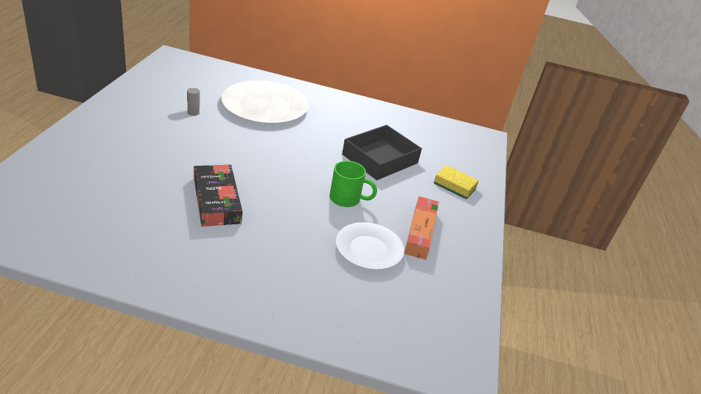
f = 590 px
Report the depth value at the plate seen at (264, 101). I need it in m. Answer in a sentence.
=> I'd say 1.69 m.
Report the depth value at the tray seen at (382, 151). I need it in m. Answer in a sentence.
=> I'd say 1.58 m.
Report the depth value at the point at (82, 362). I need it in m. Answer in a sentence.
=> I'd say 1.87 m.
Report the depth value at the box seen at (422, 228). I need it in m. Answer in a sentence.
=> I'd say 1.28 m.
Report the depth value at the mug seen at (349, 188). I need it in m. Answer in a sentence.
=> I'd say 1.33 m.
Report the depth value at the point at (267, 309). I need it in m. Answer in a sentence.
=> I'd say 1.08 m.
